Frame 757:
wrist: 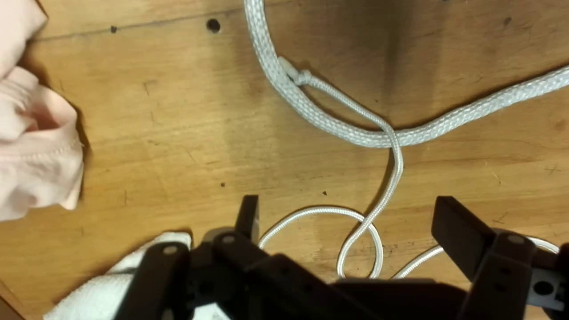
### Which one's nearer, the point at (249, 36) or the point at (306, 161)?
That would be the point at (249, 36).

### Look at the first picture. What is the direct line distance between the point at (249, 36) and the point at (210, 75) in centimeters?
4.2 centimeters or so.

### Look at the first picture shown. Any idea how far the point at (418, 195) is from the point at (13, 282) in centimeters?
Approximately 43.6 centimeters.

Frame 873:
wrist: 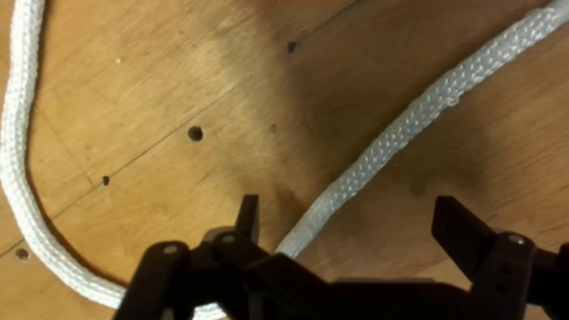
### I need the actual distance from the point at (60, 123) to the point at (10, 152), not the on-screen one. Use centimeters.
Approximately 3.9 centimeters.

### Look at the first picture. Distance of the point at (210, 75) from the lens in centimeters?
That's 24.6 centimeters.

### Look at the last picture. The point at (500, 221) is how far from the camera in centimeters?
It's about 18.6 centimeters away.

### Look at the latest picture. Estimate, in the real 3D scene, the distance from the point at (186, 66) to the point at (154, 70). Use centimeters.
My estimate is 2.0 centimeters.

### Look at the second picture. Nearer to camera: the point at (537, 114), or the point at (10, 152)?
Going with the point at (537, 114).

